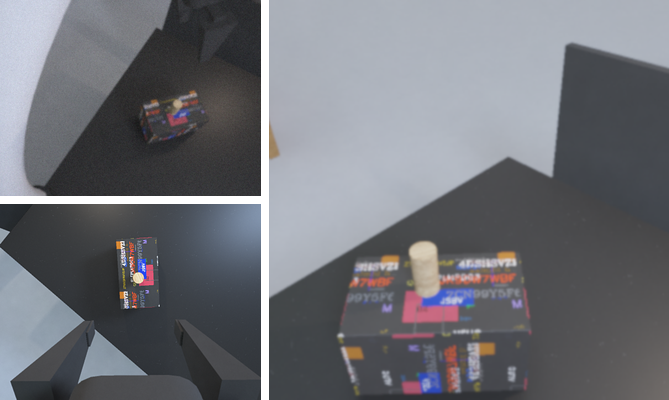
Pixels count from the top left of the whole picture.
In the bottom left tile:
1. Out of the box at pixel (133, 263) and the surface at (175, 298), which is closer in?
the box at pixel (133, 263)
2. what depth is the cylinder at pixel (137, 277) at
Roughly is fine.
394 mm
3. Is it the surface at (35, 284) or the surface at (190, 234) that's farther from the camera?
the surface at (35, 284)
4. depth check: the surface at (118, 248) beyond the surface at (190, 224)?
nope
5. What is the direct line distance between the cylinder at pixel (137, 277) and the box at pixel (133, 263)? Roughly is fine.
62 mm
